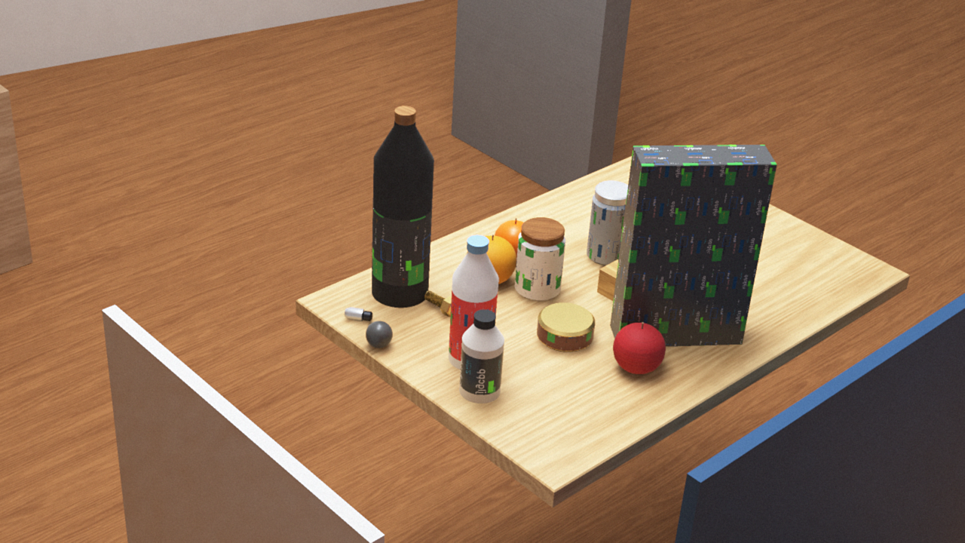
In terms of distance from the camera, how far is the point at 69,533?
8.654ft

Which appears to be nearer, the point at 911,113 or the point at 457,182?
the point at 457,182

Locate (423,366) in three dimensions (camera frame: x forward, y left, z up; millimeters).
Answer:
(2024, 85, -137)

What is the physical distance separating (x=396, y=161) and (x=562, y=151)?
1749 mm

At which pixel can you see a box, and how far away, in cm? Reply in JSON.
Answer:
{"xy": [692, 240], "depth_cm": 199.9}

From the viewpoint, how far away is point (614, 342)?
2025mm

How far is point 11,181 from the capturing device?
3.244 meters

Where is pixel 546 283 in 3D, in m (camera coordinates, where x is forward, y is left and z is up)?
(2.158, -0.098, -0.019)

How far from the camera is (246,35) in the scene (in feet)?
14.953

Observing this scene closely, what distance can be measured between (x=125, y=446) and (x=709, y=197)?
2.947 ft

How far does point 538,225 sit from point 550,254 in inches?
2.05

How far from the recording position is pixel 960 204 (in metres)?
3.884

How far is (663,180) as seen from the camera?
6.358 ft

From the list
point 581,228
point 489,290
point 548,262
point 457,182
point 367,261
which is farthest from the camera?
point 457,182

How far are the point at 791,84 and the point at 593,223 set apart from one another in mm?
2432

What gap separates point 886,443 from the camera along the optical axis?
1.937 m

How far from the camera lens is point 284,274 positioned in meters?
3.407

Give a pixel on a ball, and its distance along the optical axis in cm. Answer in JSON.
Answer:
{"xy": [378, 334], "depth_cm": 203.0}

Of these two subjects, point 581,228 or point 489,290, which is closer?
point 489,290
